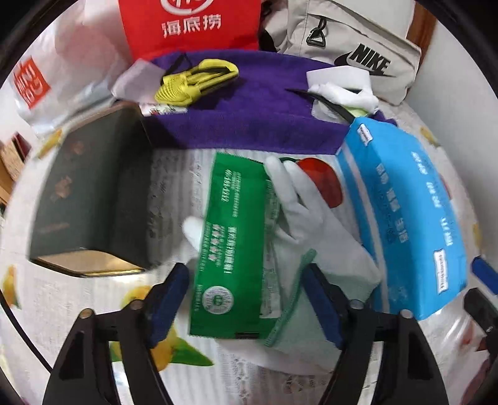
true width of the green packet @ (236, 300):
4.4cm
closer to viewer the purple cloth @ (253, 113) vs the green packet @ (236, 300):
the green packet
